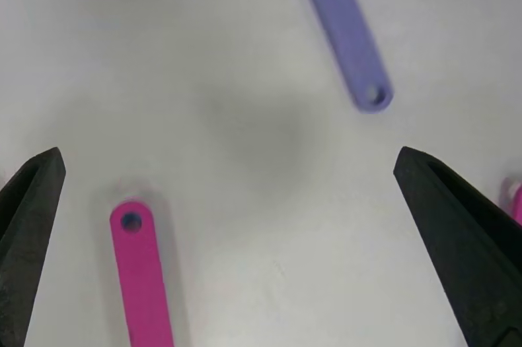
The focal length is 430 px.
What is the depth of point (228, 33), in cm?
20.3
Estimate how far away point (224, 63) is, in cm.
20.3
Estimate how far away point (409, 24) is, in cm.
21.0
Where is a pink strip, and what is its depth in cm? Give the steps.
Position in the image: (133, 223)
Endpoints: (124, 309), (167, 302)
Apparent size = sqrt((167 - 124)**2 + (309 - 302)**2) = 44 px
Real size ~ 2.0 cm
Distance from the camera = focal length * real size / apparent size = 430 * 2.0 / 44 = 19.5 cm
